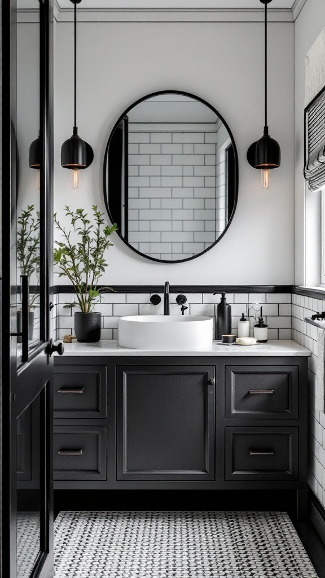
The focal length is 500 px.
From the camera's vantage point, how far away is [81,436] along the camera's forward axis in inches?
99.3

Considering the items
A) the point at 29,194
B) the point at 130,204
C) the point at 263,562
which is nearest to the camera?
the point at 29,194

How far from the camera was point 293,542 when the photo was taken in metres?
2.29

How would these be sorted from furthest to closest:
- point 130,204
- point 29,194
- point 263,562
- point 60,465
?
1. point 130,204
2. point 60,465
3. point 263,562
4. point 29,194

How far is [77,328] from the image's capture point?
280 cm

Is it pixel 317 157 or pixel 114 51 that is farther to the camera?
pixel 114 51

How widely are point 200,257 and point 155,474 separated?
4.07ft

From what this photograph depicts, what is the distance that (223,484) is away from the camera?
99.0 inches

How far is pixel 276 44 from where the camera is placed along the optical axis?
9.64ft

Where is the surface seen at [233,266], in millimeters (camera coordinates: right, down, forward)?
(426, -136, 2998)

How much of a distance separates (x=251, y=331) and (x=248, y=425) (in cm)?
61

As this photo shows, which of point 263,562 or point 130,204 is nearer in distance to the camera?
point 263,562

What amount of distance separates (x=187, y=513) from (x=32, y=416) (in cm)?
139

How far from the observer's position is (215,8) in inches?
115

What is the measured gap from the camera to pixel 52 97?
6.03 ft

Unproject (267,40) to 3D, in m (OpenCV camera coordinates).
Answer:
(0.61, -1.45, 2.93)

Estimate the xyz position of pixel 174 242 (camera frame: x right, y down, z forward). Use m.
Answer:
(0.07, -0.27, 2.96)

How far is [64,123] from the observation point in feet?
9.80

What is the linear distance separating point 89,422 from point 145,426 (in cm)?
28

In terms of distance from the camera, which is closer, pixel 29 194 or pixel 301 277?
pixel 29 194

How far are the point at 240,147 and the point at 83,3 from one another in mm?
1224

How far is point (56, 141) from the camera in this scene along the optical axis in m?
3.00

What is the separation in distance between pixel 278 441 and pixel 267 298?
85 centimetres
